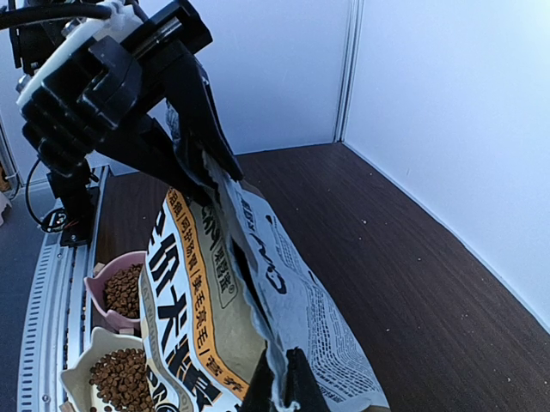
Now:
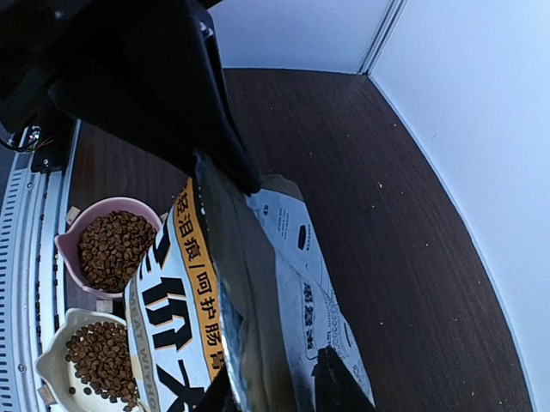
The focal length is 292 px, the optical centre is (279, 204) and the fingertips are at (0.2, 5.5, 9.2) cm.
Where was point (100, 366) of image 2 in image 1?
[121, 381]
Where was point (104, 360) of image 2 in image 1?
[124, 376]
